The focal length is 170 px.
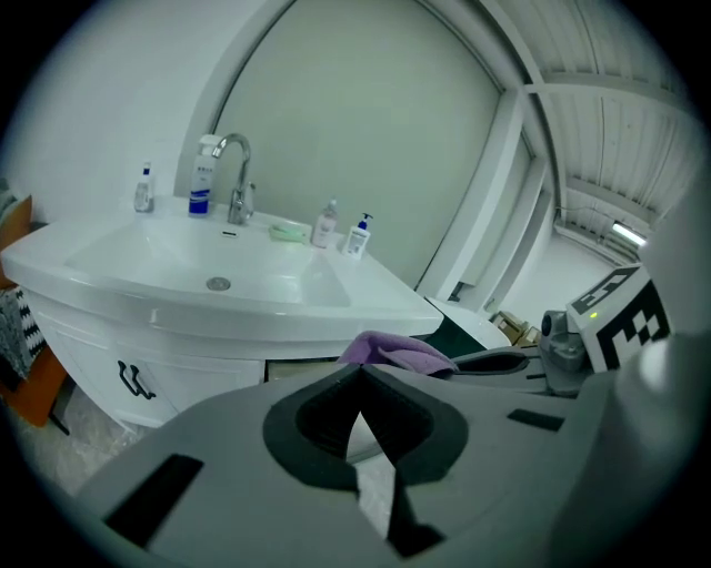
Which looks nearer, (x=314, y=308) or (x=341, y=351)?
(x=314, y=308)

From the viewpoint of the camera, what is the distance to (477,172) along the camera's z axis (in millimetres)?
1016

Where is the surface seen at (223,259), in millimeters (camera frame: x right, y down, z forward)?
(-389, -69, 409)

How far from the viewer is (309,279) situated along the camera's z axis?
485 millimetres

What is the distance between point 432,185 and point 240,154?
42.90 inches

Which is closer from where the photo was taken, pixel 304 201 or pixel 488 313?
pixel 304 201

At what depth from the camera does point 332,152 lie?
0.661m

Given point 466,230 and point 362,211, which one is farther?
point 466,230

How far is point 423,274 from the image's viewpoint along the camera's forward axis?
4.522 ft

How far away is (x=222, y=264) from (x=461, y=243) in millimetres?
1404

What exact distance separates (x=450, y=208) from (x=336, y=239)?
1.001 m

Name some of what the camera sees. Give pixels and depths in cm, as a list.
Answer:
- open drawer (299, 367): 35.4 cm

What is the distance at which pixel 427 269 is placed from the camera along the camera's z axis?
1359mm

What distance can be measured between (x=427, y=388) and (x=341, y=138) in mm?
929

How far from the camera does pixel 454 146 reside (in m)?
0.865

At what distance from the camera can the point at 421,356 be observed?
135mm

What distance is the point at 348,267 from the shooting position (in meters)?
0.492

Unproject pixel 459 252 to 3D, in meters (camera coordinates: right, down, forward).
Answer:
(0.767, -0.231, 1.146)
